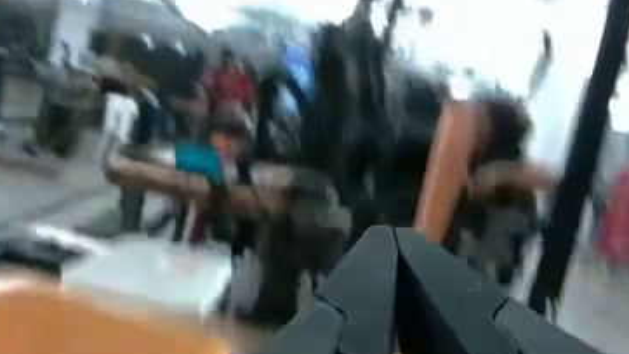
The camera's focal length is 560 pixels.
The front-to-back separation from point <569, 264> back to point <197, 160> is 129.9 cm.
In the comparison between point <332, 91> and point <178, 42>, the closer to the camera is point <332, 91>.
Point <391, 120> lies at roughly 50.5 cm from the camera.
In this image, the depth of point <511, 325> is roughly 6.6 cm.
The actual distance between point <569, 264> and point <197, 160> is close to 152.4 cm.
